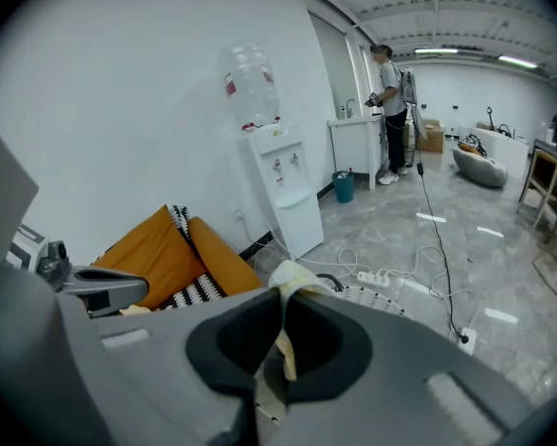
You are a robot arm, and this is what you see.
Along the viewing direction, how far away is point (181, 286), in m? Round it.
0.54 meters.
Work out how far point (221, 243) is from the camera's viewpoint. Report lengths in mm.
517 millimeters.
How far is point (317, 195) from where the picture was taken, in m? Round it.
1.61 meters.
